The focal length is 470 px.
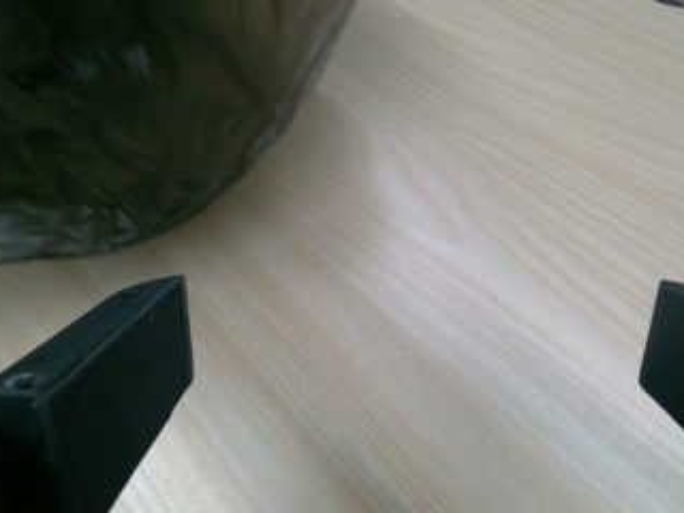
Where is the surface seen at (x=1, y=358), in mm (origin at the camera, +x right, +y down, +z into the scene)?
(-135, 40, 191)

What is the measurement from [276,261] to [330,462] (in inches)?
3.41

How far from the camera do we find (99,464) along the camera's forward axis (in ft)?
0.211

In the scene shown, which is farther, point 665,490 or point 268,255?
point 268,255

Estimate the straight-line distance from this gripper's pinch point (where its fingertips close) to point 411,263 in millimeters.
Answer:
95

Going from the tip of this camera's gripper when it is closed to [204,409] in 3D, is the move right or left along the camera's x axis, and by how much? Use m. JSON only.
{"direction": "left", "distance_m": 0.067}

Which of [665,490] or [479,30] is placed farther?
[479,30]

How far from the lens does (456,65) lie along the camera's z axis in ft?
0.903

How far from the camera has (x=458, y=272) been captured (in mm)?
202

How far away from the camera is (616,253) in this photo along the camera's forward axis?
0.204 metres

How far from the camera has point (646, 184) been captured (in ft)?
0.734

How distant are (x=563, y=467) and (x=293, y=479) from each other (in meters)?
0.095

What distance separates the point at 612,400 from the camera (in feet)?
0.560

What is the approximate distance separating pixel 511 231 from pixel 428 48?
0.141 meters

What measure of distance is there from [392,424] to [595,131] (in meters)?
0.190

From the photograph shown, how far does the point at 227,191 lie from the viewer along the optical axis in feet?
0.751

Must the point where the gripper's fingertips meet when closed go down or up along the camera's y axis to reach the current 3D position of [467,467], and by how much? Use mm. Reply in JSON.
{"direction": "down", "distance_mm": 66}

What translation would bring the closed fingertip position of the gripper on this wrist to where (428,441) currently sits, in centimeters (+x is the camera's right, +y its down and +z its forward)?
(1.6, 5.9, 5.5)

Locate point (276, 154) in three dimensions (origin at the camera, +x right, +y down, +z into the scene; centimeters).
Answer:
(-3.3, -5.2, 24.2)

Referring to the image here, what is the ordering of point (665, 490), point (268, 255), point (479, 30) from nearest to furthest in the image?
point (665, 490), point (268, 255), point (479, 30)

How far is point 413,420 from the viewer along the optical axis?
0.560 ft

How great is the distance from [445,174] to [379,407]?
12.0 cm

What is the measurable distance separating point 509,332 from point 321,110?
0.155m

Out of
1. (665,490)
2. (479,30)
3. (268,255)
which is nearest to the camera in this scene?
(665,490)

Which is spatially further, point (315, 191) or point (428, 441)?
point (315, 191)

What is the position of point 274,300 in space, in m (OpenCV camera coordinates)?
(-0.028, 0.019, 0.198)

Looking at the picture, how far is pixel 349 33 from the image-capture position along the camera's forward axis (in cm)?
29.4
